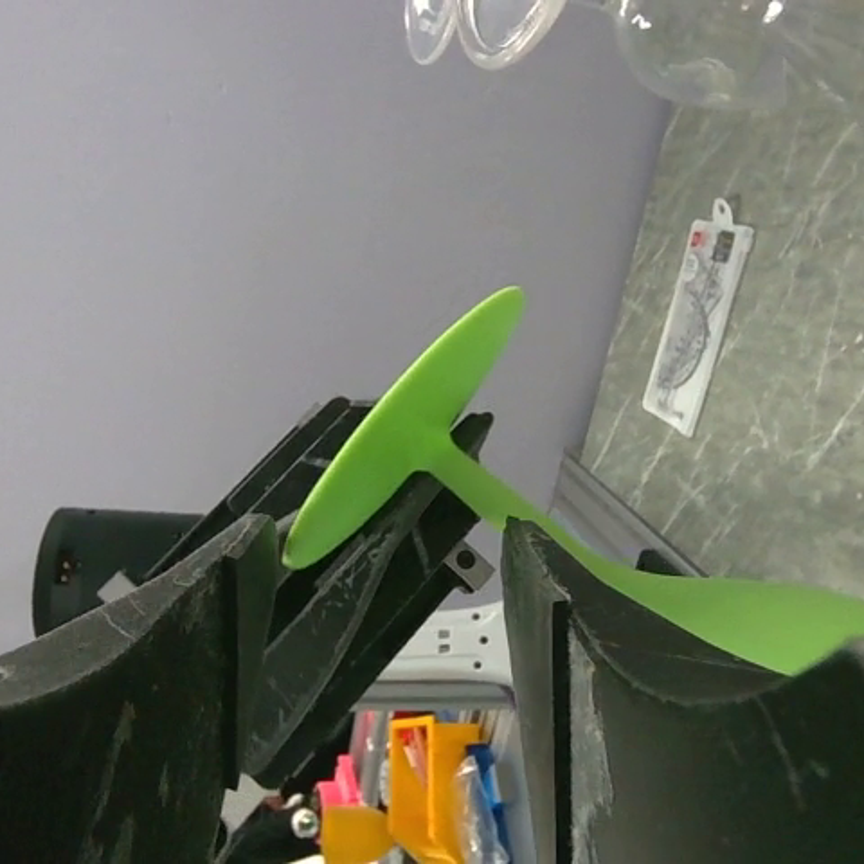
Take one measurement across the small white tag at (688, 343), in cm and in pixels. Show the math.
Real span ≈ 18.6 cm
Edges: (665, 420), (729, 208)
Span in the image = √((729 - 665)² + (420 - 208)²) = 221 px
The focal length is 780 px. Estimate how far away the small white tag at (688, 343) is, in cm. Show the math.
Depth = focal length × real span / span in the image = 780 × 18.6 / 221 = 65.6 cm
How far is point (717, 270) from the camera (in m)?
0.643
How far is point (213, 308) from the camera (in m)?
0.728
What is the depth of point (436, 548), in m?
0.232
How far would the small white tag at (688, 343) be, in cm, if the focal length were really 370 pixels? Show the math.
Depth = focal length × real span / span in the image = 370 × 18.6 / 221 = 31.1 cm
